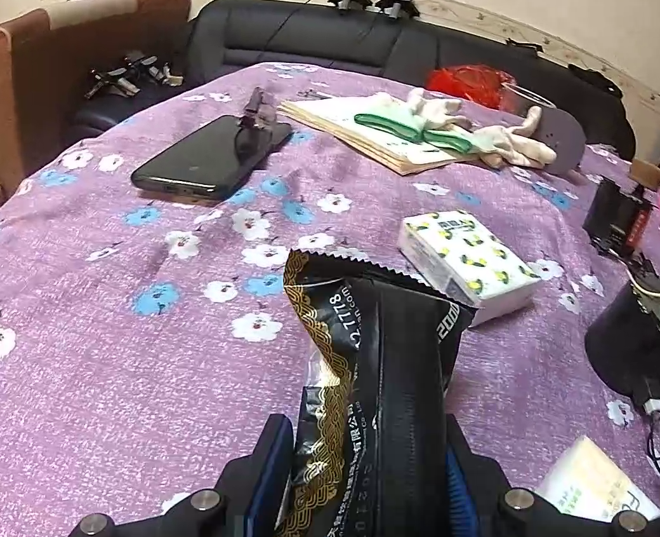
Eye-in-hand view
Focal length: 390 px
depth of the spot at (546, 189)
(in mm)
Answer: The z-distance from the camera to the spot at (546, 189) is 368 mm.
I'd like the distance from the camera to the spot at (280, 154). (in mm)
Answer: The spot at (280, 154) sits 316 mm from the camera.
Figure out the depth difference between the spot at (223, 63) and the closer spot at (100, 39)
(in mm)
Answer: Behind the spot at (100, 39), at a greater camera distance, sits the spot at (223, 63), by 336 mm.
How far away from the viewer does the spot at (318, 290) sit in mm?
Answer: The distance between the lens and the spot at (318, 290) is 126 mm.
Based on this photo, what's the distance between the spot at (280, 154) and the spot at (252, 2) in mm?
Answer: The spot at (280, 154) and the spot at (252, 2) are 1439 mm apart.
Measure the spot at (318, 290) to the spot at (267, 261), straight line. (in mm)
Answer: In the real scene, the spot at (318, 290) and the spot at (267, 261) are separated by 91 mm, point to point.
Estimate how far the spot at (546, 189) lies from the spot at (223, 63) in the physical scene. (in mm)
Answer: Measured in 3D, the distance from the spot at (223, 63) to the spot at (546, 189) is 1378 mm.
